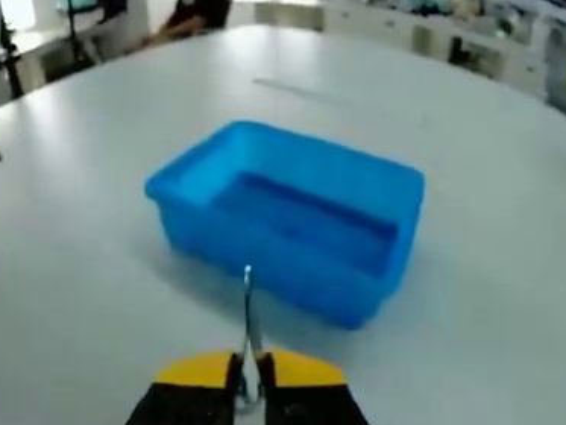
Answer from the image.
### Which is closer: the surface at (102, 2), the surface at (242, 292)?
the surface at (242, 292)

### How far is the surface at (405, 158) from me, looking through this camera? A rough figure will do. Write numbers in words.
thirty-five centimetres

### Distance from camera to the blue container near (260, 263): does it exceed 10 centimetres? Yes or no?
yes

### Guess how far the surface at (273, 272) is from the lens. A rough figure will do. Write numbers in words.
nineteen centimetres

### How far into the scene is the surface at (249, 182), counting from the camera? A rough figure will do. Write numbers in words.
twenty-nine centimetres

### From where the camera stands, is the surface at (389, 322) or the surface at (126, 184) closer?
the surface at (389, 322)

